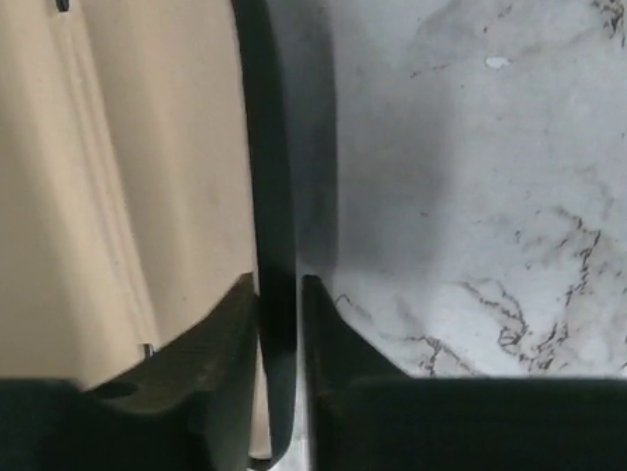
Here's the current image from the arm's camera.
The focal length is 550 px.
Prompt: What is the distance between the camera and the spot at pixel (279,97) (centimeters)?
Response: ~12 cm.

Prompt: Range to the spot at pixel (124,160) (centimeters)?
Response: ~15 cm.

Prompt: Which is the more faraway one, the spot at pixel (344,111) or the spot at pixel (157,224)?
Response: The spot at pixel (157,224).

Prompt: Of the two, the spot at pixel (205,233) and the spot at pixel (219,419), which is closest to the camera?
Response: The spot at pixel (219,419).

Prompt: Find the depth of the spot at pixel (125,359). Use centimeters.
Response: ~19 cm.

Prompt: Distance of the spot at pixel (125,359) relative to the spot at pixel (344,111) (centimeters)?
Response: ~12 cm.

